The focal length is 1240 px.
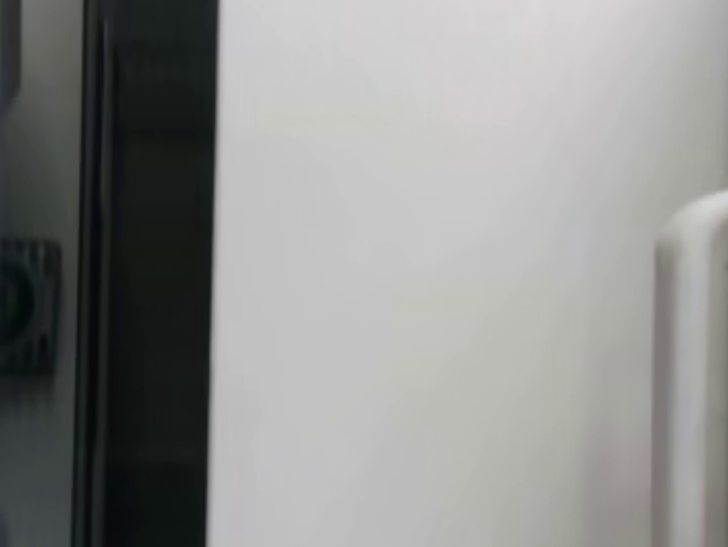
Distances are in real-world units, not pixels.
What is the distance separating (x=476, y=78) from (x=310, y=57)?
0.04m

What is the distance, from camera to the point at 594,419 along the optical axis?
0.847 ft

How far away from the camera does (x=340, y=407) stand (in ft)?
0.84

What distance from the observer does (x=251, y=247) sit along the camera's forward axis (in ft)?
0.84

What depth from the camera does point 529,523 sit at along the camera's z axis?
25.8 centimetres

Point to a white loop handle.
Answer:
[684, 489]

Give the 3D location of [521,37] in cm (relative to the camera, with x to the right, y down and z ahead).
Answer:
(3.2, -4.8, 26.1)

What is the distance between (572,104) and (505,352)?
2.08 inches

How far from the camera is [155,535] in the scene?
2.304 feet

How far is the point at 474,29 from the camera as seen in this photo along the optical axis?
26.1 cm

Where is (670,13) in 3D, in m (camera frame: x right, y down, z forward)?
(0.062, -0.053, 0.263)

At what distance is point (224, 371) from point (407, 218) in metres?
0.05

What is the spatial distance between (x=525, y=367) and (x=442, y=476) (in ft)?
0.09

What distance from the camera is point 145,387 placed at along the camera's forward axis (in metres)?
0.71

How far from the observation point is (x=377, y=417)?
0.845 ft
